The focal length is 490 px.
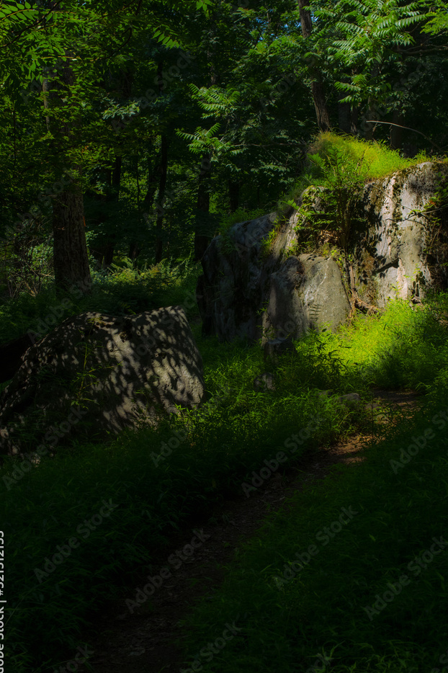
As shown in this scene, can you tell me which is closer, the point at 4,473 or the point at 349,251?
the point at 4,473

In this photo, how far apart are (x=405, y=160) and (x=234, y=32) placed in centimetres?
1122

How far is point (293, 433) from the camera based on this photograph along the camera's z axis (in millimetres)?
6119

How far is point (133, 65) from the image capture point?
11153 mm

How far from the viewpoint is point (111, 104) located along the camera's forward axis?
1571cm

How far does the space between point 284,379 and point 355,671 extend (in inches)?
198

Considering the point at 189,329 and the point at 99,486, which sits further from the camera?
the point at 189,329

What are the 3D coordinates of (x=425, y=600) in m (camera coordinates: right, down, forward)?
(1.18, 1.55, 2.90)

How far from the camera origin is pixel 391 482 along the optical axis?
429 cm

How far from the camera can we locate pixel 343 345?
27.3 ft

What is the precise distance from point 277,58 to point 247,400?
37.2ft

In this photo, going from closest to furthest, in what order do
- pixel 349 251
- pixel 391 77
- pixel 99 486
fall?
pixel 99 486 < pixel 349 251 < pixel 391 77

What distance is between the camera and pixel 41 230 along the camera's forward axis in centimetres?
1071

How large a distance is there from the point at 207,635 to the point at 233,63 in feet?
67.2

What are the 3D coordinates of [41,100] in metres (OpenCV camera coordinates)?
(-2.96, -3.82, 7.95)

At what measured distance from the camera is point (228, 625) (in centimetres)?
313

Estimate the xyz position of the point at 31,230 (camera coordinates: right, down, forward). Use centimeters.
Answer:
(-354, -194, 901)

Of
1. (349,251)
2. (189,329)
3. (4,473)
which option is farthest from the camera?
(349,251)

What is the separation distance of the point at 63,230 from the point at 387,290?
6736 mm

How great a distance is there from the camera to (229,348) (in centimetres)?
1142

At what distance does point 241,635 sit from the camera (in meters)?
3.05

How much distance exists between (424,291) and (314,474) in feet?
15.8

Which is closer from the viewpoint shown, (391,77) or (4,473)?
(4,473)
